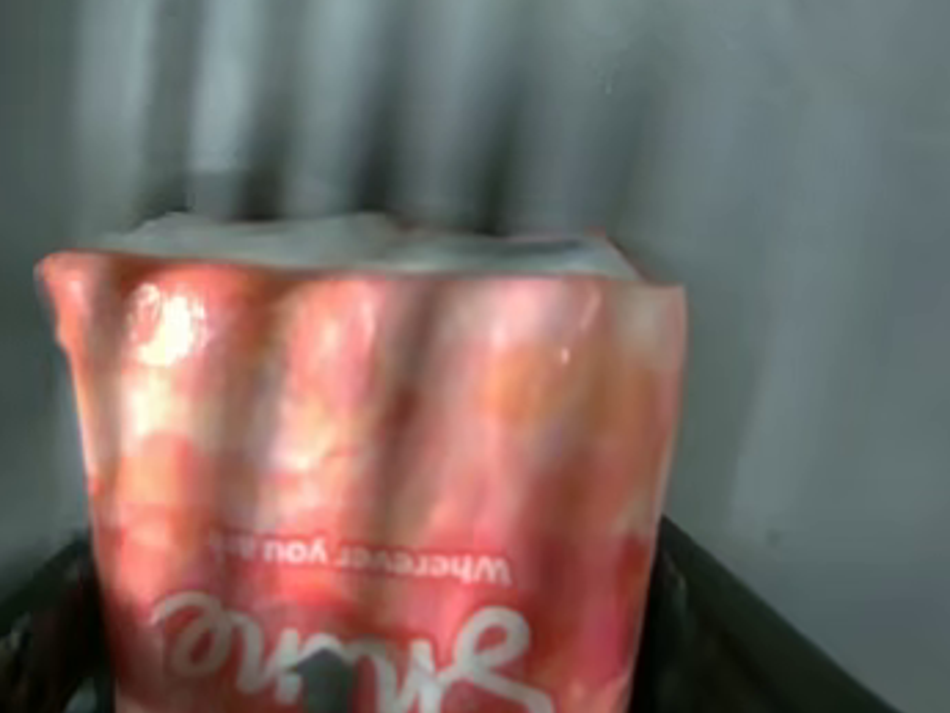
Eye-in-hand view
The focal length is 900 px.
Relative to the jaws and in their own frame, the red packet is 0.1 cm to the right, 2.9 cm up and 1.0 cm back.
